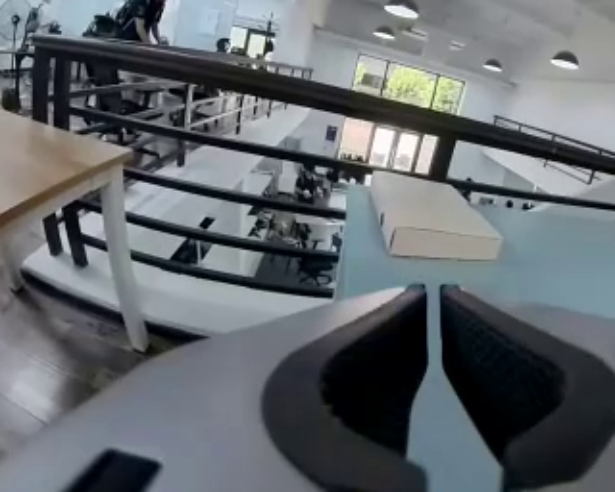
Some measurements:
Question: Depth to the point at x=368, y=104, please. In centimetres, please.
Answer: The point at x=368, y=104 appears at a camera distance of 76 cm.

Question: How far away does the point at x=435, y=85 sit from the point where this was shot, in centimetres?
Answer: In camera coordinates, the point at x=435, y=85 has a depth of 516 cm.

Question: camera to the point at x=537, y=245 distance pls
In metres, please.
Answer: The point at x=537, y=245 is at a depth of 0.60 m.

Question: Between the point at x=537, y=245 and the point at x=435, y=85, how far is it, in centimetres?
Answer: The 3D distance between the point at x=435, y=85 and the point at x=537, y=245 comes to 607 cm.

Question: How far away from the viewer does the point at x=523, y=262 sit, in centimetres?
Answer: Along the camera's viewing axis, the point at x=523, y=262 is 53 cm out.

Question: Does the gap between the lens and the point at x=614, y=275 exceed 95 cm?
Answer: No.

